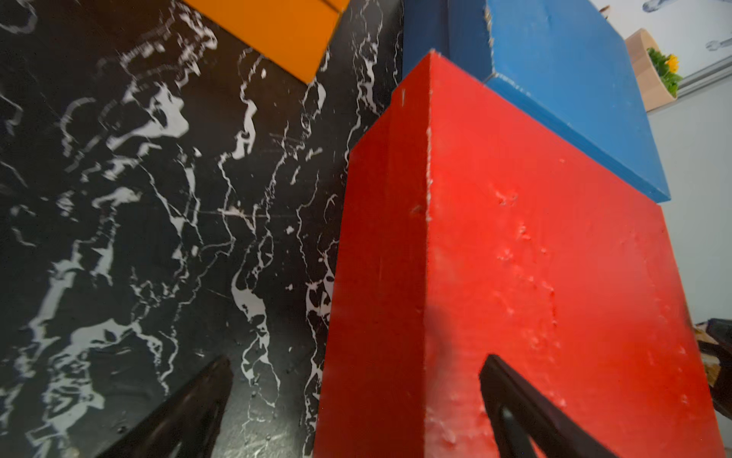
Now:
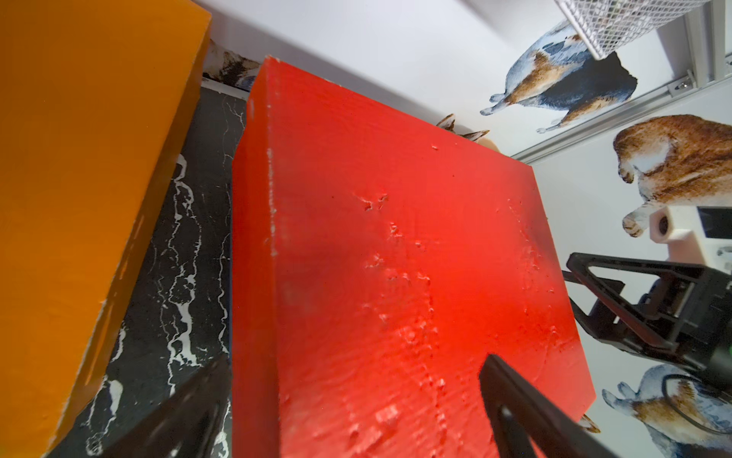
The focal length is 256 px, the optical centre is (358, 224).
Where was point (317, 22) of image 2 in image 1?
out of view
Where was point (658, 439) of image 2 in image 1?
out of view
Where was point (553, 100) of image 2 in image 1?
out of view
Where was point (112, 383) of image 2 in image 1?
[321, 89]
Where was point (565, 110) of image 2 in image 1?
out of view
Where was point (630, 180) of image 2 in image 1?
out of view
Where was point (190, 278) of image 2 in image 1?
[376, 49]
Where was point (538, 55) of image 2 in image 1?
out of view
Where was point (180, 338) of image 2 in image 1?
[368, 87]
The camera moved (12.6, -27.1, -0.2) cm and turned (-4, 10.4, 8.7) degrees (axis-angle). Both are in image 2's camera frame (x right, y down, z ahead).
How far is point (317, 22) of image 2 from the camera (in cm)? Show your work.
Same point in image 1: out of view, so can't triangulate
Depth by eye ≈ 33.2 cm
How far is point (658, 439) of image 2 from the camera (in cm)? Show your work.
Same point in image 1: out of view, so can't triangulate
Depth by eye ≈ 50.6 cm
